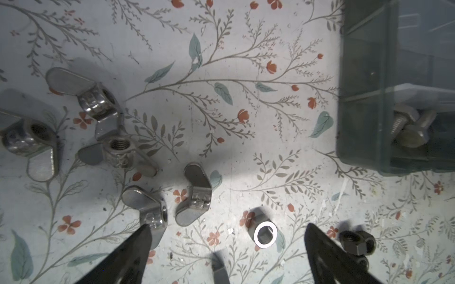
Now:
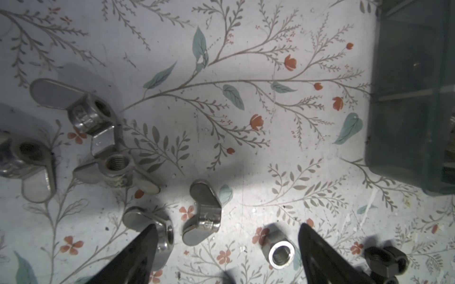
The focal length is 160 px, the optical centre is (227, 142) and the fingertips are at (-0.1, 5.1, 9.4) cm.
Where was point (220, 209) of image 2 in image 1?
[210, 191]
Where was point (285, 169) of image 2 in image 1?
[268, 158]
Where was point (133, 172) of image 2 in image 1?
[134, 153]
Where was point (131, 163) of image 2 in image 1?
[132, 145]
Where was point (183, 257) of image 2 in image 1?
[175, 238]
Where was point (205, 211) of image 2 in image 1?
[197, 191]
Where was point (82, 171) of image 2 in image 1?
[86, 152]
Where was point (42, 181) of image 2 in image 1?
[47, 160]
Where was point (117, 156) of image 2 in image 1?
[120, 139]
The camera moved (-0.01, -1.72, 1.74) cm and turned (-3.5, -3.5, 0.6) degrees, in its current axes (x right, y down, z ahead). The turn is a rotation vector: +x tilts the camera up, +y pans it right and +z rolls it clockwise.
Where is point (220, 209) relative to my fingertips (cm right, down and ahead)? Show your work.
In image 1: (210, 191)
Lens distortion: small
Corrected for the turn = (210, 191) rotated by (3.5, 3.5, -0.6) degrees = (220, 180)
Parallax in y = 180 - 209 = -29 px
Pixels from centre = 180 - 142 = 38 px
Depth = (focal length * move down - pixels from centre * move ahead) / parallax = (160 * (-1.72) - 38 * 1.74) / (-29) = (-275.2 - 66.12) / (-29) = -341.32 / (-29) = 11.8 cm
Right of the camera: about -0.5 cm
Down from the camera: about 4.7 cm
From the fingertips = (right, down, depth) - fingertips = (-0.5, 4.7, 11.8) - (-0.1, 5.1, 9.4) = (-0.4, -0.4, 2.4) cm
If I closed now, would that point be between the fingertips? no
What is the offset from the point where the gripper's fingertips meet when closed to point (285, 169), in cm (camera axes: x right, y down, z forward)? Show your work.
In image 1: (268, 158)
Lens distortion: small
Corrected for the turn = (268, 158) rotated by (3.5, 3.5, -0.6) degrees = (279, 148)
Parallax in y = 148 - 169 = -21 px
Pixels from centre = 148 - 142 = 6 px
Depth = (focal length * move down - pixels from centre * move ahead) / parallax = (160 * (-1.72) - 6 * 1.74) / (-21) = (-275.2 - 10.44) / (-21) = -285.64 / (-21) = 13.6 cm
Right of the camera = (x - centre x) * depth / focal length = (285 - 227) * 13.6 / 160 = 4.9 cm
Down from the camera = (y - centre y) * depth / focal length = (169 - 142) * 13.6 / 160 = 2.3 cm
From the fingertips = (right, down, depth) - fingertips = (4.9, 2.3, 13.6) - (-0.1, 5.1, 9.4) = (5.0, -2.8, 4.2) cm
If I closed now, would that point be between the fingertips? no
